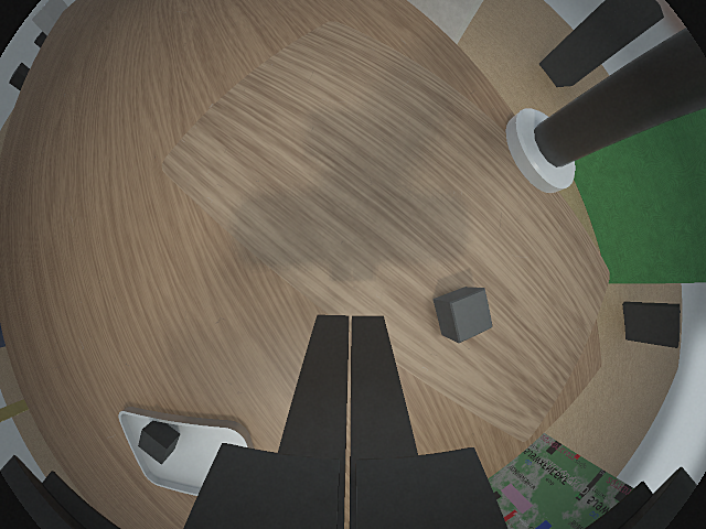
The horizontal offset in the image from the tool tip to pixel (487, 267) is 10.8 centimeters to the right.
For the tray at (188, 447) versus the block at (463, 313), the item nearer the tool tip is the block.
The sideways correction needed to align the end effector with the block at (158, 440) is 15.2 centimeters to the left.
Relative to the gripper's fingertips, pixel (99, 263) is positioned 22.9 centimeters to the left, 2.0 centimeters up and 4.7 centimeters forward.
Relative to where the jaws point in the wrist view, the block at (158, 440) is 10.9 centimeters down.
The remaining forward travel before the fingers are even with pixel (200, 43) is 12.4 centimeters.
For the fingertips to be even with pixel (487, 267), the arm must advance 7.9 centimeters.
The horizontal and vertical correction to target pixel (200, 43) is 16.8 centimeters to the left and 25.2 centimeters up.
